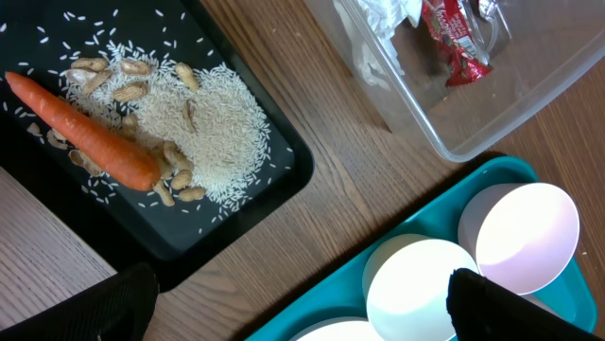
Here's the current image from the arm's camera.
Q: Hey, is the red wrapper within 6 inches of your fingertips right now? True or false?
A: false
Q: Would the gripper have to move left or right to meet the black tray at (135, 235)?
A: left
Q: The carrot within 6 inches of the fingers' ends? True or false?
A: false
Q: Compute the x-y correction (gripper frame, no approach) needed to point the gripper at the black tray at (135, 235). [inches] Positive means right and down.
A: -6.1, 4.2
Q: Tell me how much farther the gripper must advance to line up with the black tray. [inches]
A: 6.2
